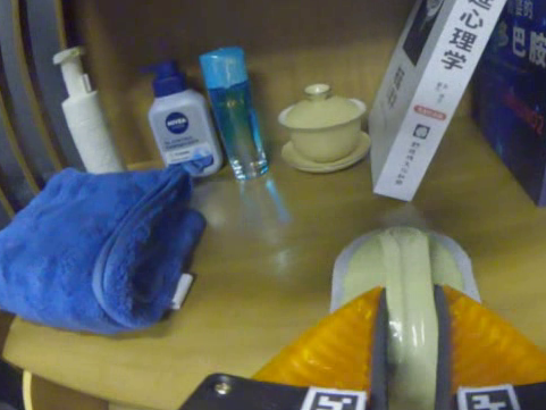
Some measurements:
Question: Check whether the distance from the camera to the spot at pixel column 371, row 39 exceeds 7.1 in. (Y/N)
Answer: Y

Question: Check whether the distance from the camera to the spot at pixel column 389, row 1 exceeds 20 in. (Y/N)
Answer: N

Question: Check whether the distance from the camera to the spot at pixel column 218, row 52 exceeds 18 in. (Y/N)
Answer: N

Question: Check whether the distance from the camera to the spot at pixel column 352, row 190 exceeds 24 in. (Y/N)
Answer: N

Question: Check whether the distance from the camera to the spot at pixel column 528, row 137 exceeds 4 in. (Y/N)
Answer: Y

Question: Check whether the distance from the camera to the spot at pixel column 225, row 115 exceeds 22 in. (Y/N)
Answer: N

